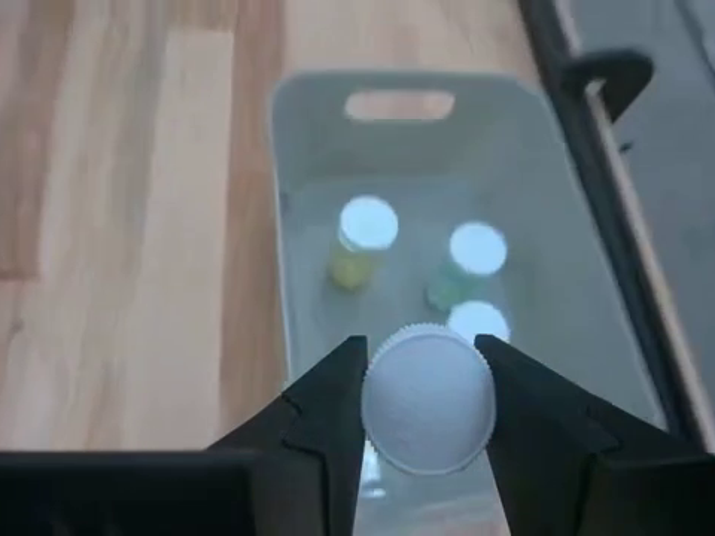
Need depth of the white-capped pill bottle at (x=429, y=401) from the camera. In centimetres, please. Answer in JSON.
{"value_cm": 8.6}
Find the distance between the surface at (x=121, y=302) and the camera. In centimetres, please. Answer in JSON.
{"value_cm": 25.4}
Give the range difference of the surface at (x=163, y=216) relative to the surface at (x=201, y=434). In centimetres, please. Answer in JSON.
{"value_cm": 4.4}
